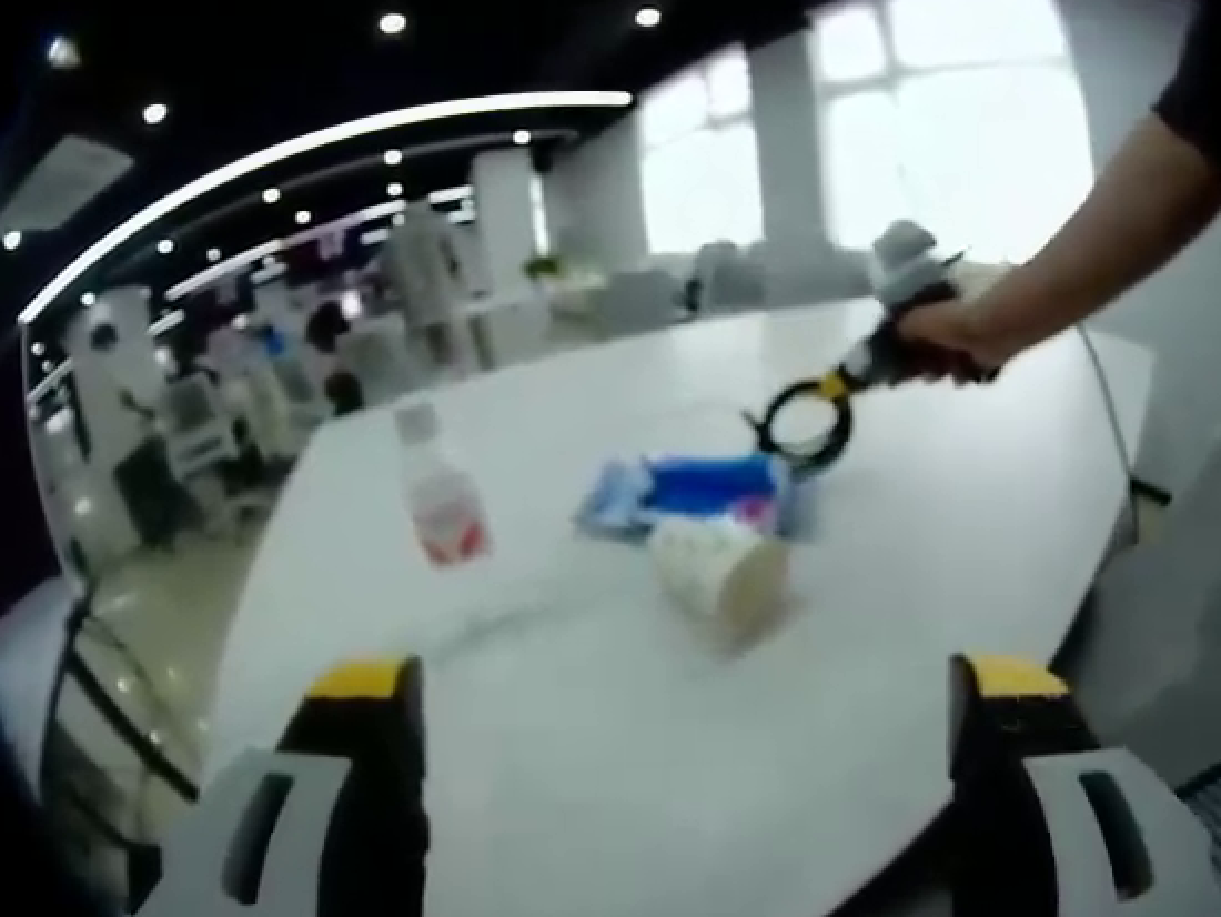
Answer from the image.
Input: If the bottle at (442, 498) slid steadily leftward across the picture while the white paper cup stayed put, would their side-to-side gap shrink at first?
Output: no
Input: Which is horizontally closer to the right edge of the image, the bottle at (442, 498) or the white paper cup?
Output: the white paper cup
